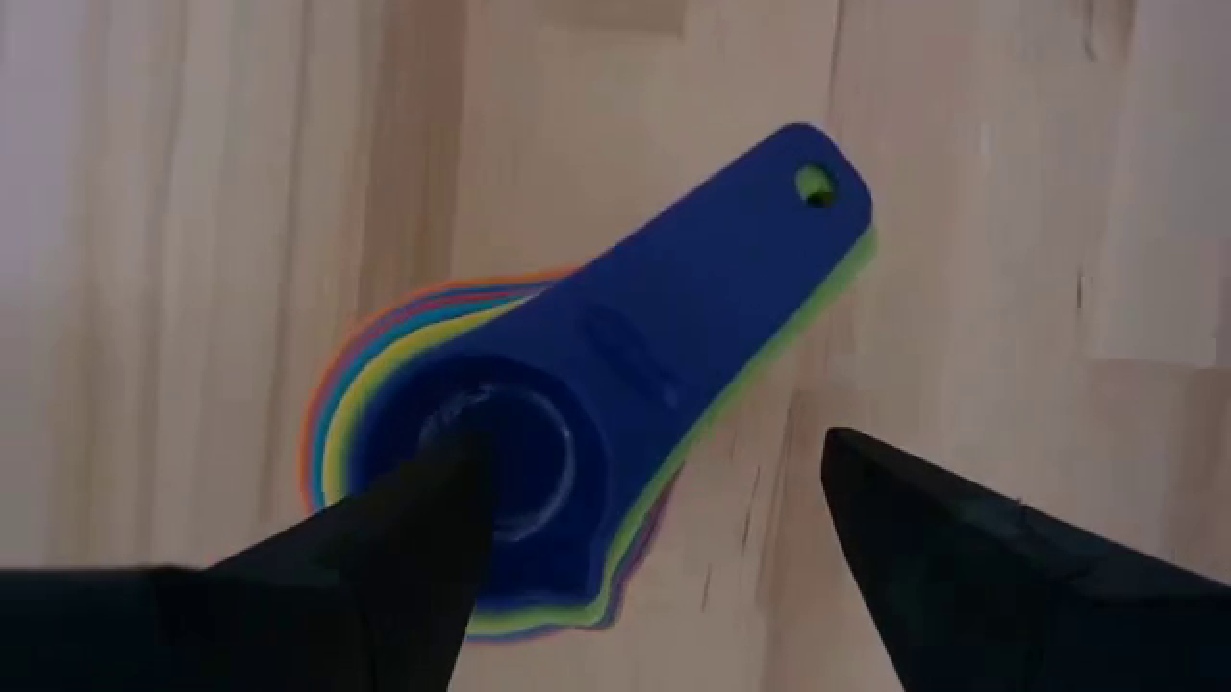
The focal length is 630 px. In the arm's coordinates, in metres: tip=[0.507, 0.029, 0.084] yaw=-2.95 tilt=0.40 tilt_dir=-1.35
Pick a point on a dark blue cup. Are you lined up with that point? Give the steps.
Dark blue cup: at (654, 327)
Going straight down, the gripper lands at: (672, 451)
Offset right in the picture ≈ -0.003 m
Offset up in the picture ≈ 0.024 m
Picture right, in the arm's axes = (cos(yaw), sin(yaw)) = (cos(-2.95), sin(-2.95)) = (-0.982, -0.190)
Picture up, in the arm's axes = (-sin(yaw), cos(yaw)) = (0.190, -0.982)
Move = offset right · picture right + offset up · picture up = -0.003 · (-0.982, -0.190) + 0.024 · (0.190, -0.982) = (0.008, -0.023) m
Goal = tip + move = (0.507, 0.029) + (0.008, -0.023) = (0.515, 0.006) m
Distance to move = √(0.008² + (-0.023)²) = 0.024 m
Lined up (within 0.02 m)? 0.024 ≥ 0.02, so no
